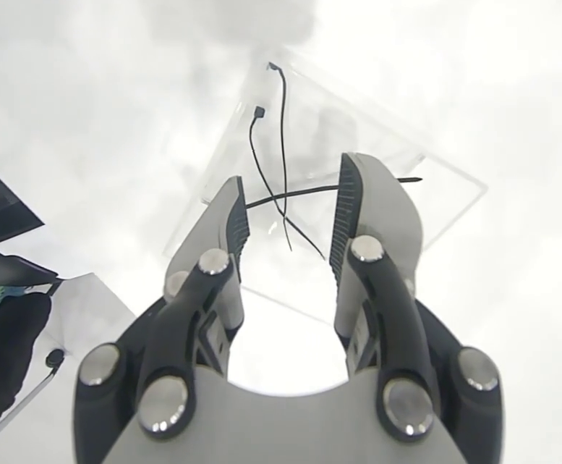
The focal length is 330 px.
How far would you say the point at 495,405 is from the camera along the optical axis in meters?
0.068

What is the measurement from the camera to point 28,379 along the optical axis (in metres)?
1.464

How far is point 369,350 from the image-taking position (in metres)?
0.074

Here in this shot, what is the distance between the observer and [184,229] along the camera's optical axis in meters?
0.187

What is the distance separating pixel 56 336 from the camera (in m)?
1.336

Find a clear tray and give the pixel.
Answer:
(450, 195)

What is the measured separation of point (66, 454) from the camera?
1807 mm

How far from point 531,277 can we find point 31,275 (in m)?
0.795

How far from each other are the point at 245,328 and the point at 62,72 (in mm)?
185

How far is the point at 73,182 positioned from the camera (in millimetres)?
171

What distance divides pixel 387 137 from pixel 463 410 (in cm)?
11.3

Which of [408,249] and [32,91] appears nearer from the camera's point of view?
[408,249]

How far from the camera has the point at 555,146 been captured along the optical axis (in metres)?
0.144

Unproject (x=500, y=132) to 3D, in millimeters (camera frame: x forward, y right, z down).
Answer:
(141, 103, -47)

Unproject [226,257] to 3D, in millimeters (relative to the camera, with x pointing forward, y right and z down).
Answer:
(89, -15, 6)

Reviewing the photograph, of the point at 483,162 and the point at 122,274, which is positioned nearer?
the point at 483,162

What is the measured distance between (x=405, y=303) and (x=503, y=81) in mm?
118

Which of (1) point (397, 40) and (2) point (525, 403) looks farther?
(2) point (525, 403)
